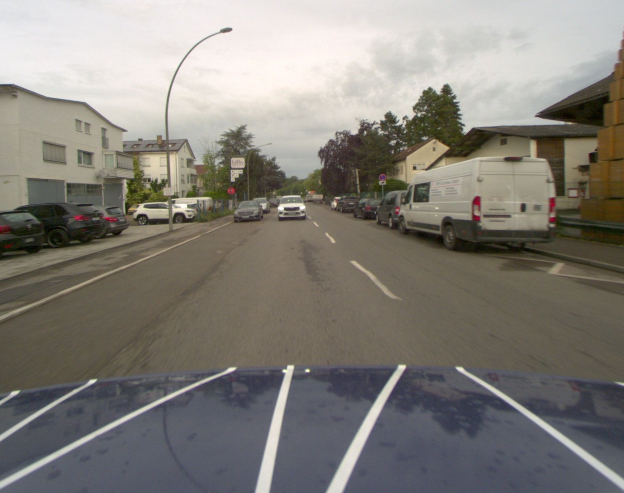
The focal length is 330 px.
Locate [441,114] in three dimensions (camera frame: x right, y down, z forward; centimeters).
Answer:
(2505, -2585, 6310)

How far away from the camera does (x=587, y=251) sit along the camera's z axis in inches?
348

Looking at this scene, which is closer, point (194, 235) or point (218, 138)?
point (194, 235)

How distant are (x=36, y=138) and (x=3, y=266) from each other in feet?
58.1

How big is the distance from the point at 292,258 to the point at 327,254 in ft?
3.35

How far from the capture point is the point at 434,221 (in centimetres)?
1058

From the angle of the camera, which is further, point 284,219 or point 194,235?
point 284,219

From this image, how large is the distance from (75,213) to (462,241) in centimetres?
1314

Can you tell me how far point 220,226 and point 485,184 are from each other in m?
14.8

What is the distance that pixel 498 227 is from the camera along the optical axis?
8.36 metres

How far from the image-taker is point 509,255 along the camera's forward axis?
30.7 ft

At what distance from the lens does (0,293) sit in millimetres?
6144

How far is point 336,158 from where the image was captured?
2407 inches

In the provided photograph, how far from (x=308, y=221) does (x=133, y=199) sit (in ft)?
128

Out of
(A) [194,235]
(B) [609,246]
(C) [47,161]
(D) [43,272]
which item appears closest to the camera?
(D) [43,272]

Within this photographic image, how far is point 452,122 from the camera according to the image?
6153 cm

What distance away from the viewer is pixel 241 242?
41.2 feet

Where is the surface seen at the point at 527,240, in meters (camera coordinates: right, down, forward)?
(5.20, -0.19, 8.45)

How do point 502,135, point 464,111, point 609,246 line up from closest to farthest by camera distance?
1. point 609,246
2. point 502,135
3. point 464,111

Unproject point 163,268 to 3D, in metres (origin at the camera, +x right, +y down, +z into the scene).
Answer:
(-3.85, 0.55, 8.39)

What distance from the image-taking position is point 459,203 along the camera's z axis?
29.6ft

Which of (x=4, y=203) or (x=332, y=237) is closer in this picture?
(x=332, y=237)

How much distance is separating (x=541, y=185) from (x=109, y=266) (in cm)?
1117
